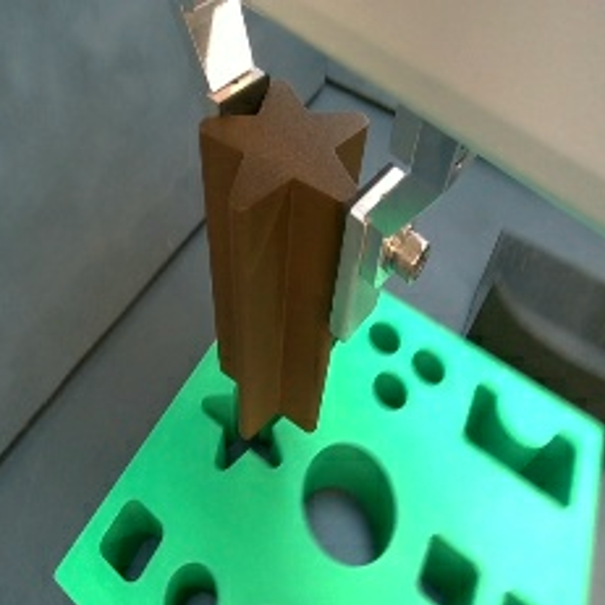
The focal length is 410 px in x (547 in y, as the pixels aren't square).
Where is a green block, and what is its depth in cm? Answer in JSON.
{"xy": [475, 485], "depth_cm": 23.2}
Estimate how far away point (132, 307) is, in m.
0.350
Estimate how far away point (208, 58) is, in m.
0.124
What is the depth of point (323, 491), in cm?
27.5
